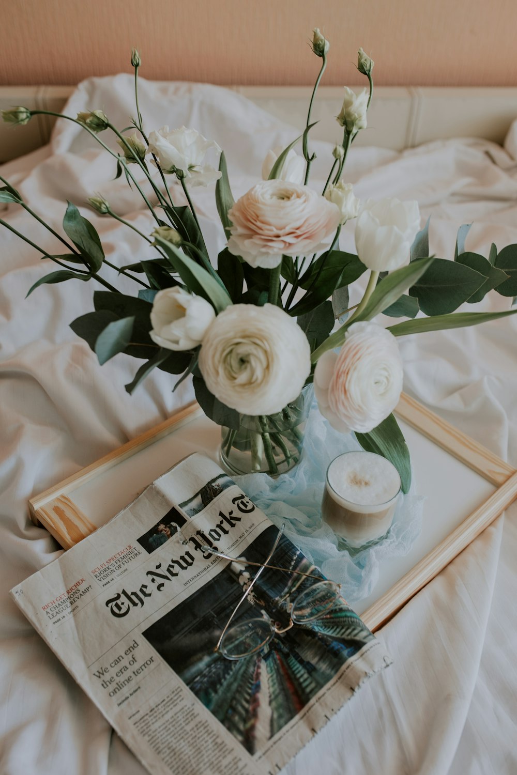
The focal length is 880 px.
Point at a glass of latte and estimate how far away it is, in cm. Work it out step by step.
Pixel: (360, 497)
Endpoints: (352, 552), (366, 452)
Apparent size = √((366 - 352)² + (552 - 452)²) = 101 px
Real size ≈ 10.2 cm
Distance from the camera = focal length · real size / apparent size = 880 · 10.2 / 101 = 88.9 cm
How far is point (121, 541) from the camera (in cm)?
91.4
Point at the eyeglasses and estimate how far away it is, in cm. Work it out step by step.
Pixel: (264, 625)
Endpoints: (215, 649), (334, 582)
Apparent size = √((334 - 215)² + (649 - 582)²) = 137 px
Real size ≈ 13.2 cm
Distance from the camera = focal length · real size / apparent size = 880 · 13.2 / 137 = 84.8 cm
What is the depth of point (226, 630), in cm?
84.1
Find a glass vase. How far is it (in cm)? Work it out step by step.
Pixel: (267, 439)
Endpoints: (224, 467), (312, 402)
Apparent size = √((312 - 224)² + (467 - 402)²) = 109 px
Real size ≈ 11.9 cm
Distance from the camera = focal length · real size / apparent size = 880 · 11.9 / 109 = 96.1 cm
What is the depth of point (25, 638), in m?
0.90
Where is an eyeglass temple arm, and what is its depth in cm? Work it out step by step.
Pixel: (259, 563)
Endpoints: (202, 549), (321, 579)
Apparent size = √((321 - 202)² + (579 - 549)²) = 123 px
Real size ≈ 12.5 cm
Distance from the camera = focal length · real size / apparent size = 880 · 12.5 / 123 = 89.4 cm
